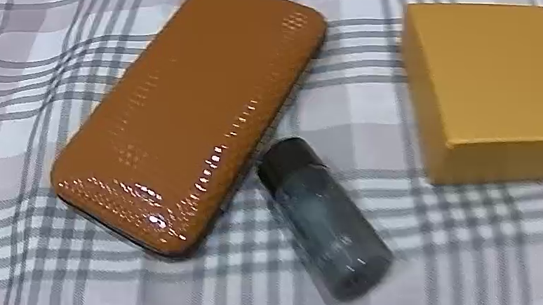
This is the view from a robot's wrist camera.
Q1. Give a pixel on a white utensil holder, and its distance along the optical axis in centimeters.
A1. No white utensil holder visible.

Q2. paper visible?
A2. No.

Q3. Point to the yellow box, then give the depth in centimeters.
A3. x=501, y=91, 20.1cm

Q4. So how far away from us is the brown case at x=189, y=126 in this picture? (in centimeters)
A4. 23.1

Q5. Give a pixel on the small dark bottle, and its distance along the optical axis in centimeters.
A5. x=323, y=221, 19.4cm

